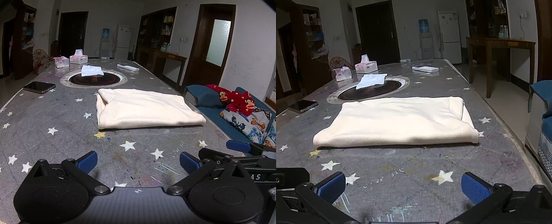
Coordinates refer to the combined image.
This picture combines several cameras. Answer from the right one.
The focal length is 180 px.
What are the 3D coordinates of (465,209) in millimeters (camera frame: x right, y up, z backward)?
(54, -98, -159)

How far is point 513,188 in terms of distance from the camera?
0.562 feet

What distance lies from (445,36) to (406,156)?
4.66m

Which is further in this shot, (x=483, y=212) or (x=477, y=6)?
(x=477, y=6)

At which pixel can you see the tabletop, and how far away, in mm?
(408, 175), 217 mm

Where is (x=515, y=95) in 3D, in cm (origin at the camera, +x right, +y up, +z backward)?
(145.9, 26.7, -229.0)

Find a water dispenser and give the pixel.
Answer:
(424, 36)

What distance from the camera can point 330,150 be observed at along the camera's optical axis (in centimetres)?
28.8

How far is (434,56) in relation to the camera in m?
4.92

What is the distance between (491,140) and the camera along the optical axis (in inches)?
10.50

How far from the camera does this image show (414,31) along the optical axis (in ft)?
15.47

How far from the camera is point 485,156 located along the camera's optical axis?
0.23 metres

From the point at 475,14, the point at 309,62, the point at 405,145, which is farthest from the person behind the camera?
the point at 475,14

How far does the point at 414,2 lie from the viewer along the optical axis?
435.0cm

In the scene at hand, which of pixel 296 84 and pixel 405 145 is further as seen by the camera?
pixel 296 84

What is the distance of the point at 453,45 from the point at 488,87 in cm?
264.2

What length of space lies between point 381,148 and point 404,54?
5004 mm

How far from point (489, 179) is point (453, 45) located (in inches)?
187.09

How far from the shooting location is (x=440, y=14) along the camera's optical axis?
13.487 ft
